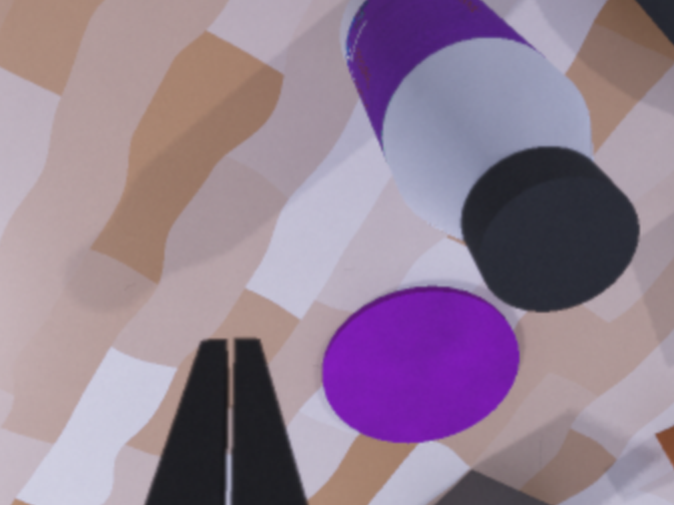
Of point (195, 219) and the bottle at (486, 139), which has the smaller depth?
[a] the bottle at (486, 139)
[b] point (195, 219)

a

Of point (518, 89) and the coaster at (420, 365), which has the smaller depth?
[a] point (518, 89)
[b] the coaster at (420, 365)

a

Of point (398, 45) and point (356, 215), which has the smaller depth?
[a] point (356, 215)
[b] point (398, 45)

b

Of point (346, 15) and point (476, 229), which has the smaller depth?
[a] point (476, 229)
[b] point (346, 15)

a

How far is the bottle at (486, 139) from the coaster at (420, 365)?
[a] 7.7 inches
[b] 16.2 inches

a

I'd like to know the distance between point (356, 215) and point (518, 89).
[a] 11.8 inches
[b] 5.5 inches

b

